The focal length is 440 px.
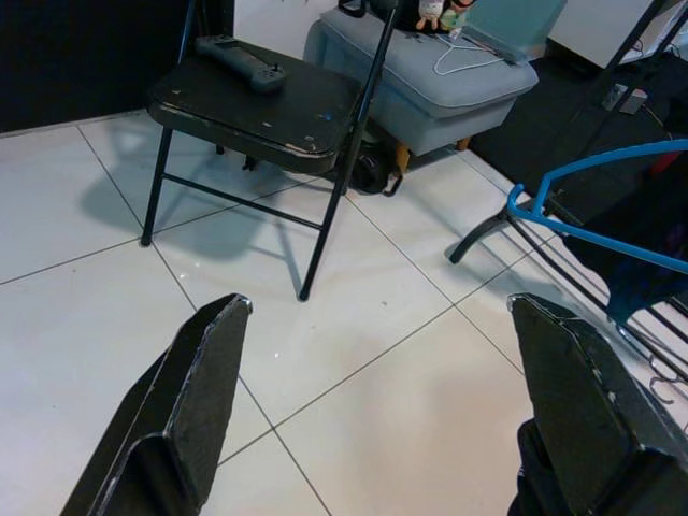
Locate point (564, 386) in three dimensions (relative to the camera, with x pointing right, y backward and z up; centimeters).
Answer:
(4.3, -8.5, -2.5)

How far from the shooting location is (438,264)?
1.22 m

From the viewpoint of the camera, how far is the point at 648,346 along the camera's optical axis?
3.829ft

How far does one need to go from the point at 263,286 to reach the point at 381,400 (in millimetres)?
372

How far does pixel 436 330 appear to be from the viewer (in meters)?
1.07

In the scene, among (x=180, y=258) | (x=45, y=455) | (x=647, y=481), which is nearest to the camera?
(x=647, y=481)

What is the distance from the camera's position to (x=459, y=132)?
1341 mm

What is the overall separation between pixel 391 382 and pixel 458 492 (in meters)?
0.25

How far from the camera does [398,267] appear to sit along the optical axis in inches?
46.35

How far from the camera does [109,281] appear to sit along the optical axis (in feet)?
3.09

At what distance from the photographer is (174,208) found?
1117 mm

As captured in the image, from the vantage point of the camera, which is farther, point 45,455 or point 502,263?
point 502,263

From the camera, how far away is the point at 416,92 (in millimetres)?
1164

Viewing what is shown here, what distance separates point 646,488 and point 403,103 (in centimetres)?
126.3

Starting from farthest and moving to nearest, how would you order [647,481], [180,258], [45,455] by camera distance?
[180,258] > [45,455] > [647,481]

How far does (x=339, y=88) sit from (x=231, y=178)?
17.35 inches

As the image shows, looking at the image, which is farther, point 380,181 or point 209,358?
point 380,181

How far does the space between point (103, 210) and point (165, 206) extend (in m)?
0.14

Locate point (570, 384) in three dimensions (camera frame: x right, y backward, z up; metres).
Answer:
(0.043, -0.083, -0.024)

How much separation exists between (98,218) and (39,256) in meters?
0.15

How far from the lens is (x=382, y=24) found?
4.222 ft

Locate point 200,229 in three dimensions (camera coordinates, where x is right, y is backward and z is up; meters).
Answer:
(-0.366, -1.094, 0.069)

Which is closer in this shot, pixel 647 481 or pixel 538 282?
pixel 647 481
